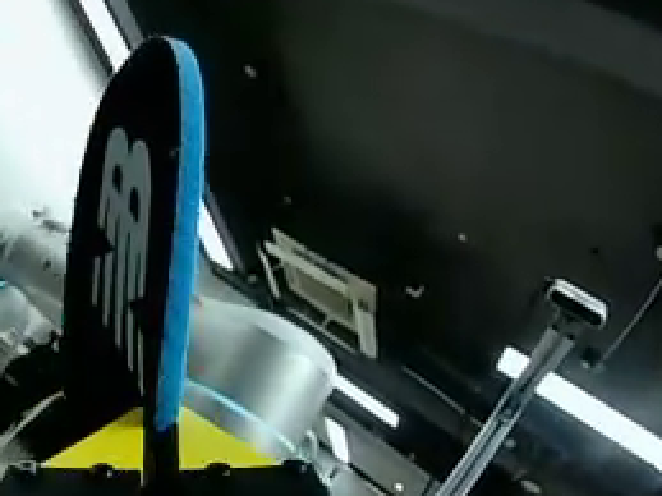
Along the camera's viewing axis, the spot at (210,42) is 344.6 cm out.
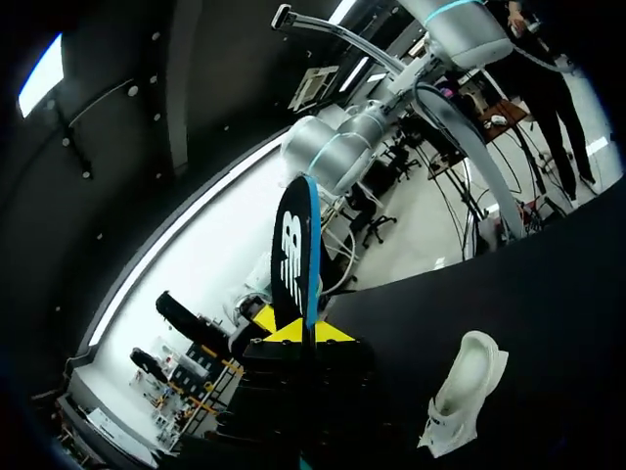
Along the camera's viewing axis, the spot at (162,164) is 232.9 cm out.
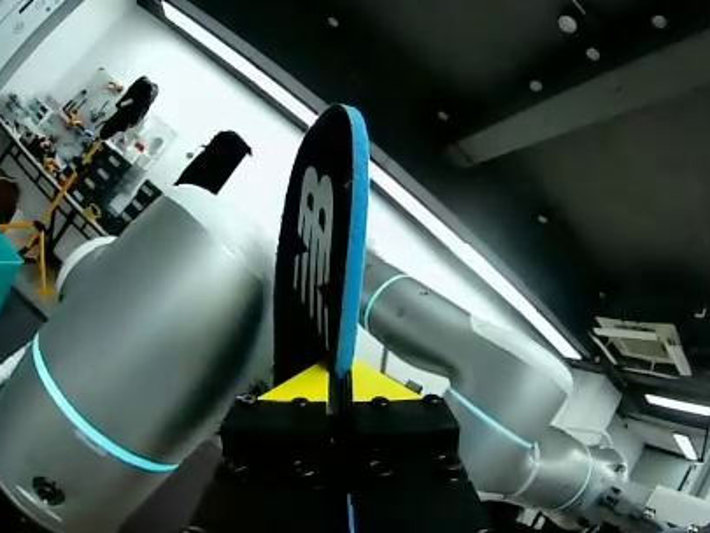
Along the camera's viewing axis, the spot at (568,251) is 355.8 cm out.
